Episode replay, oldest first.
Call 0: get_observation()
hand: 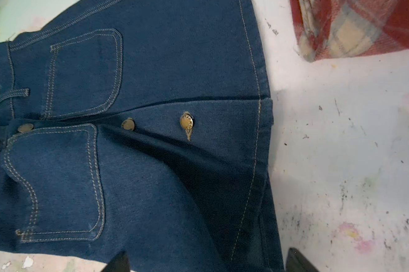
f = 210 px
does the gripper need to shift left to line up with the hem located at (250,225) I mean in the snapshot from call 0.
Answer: No.
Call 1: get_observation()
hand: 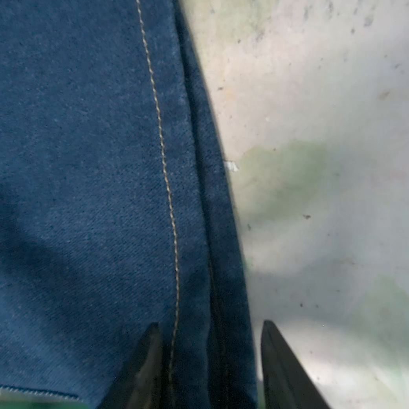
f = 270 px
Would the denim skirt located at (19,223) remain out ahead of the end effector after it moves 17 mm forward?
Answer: Yes.
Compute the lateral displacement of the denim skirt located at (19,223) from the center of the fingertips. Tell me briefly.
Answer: Roughly 82 mm left.
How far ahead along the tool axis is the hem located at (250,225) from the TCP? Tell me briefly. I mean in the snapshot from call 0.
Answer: The hem located at (250,225) is 81 mm ahead.
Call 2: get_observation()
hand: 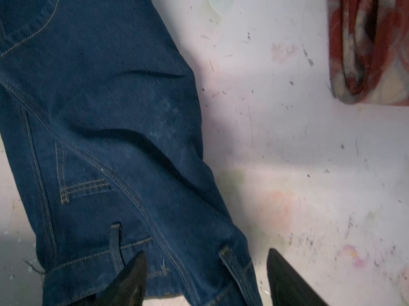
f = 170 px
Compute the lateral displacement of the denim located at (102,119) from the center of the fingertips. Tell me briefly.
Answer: About 107 mm left, I think.
